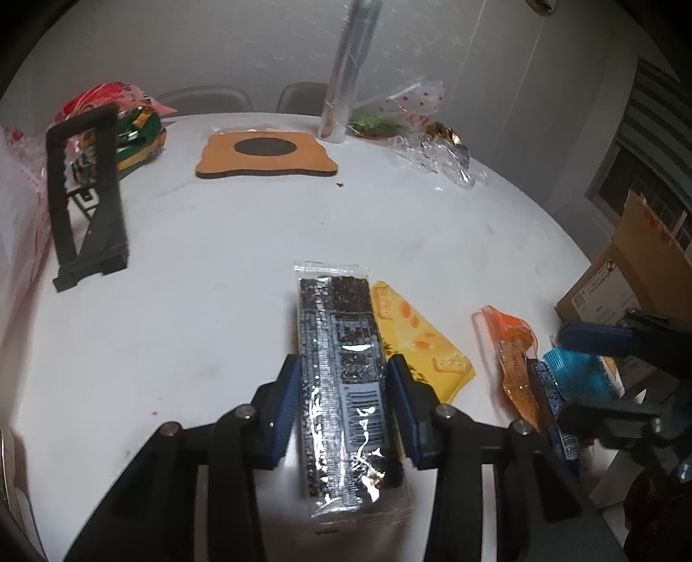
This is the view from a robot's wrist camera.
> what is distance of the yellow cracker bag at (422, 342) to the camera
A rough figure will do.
about 15 centimetres
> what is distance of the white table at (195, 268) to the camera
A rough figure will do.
about 17 centimetres
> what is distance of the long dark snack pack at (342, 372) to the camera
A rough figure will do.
about 11 centimetres
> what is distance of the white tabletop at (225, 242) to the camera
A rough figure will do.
about 20 centimetres
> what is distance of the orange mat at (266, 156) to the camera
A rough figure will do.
about 31 centimetres
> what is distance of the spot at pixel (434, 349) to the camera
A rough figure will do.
about 15 centimetres
